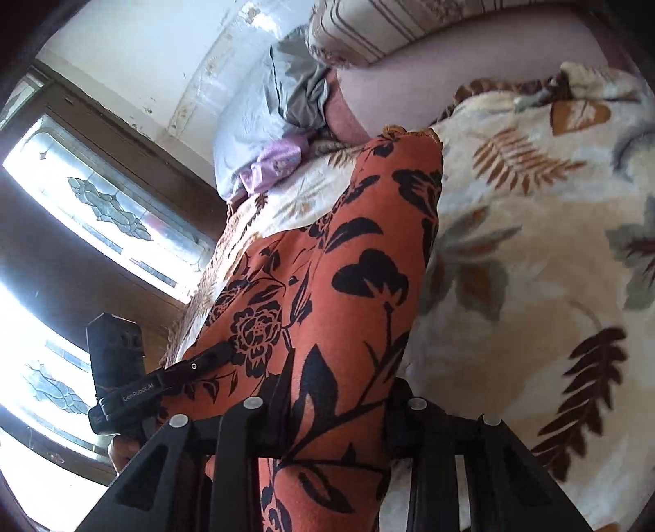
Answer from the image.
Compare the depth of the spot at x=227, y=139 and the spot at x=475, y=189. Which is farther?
The spot at x=227, y=139
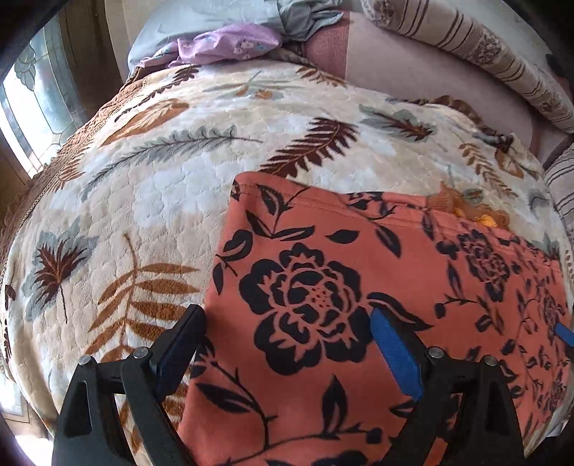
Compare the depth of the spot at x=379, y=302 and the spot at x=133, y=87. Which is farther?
The spot at x=133, y=87
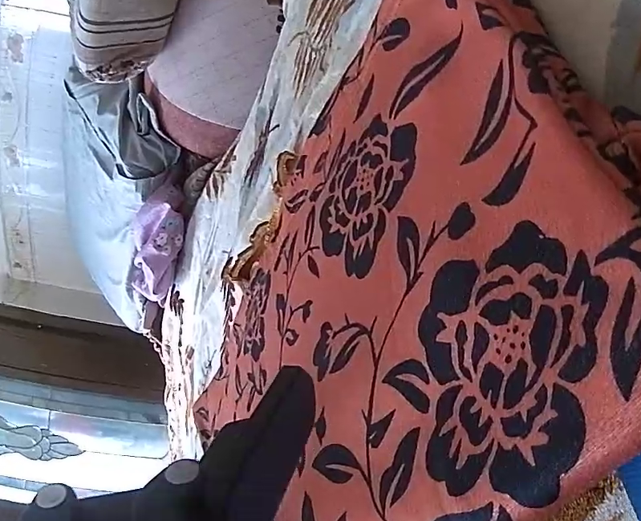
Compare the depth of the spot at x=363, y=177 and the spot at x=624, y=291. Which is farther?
The spot at x=363, y=177
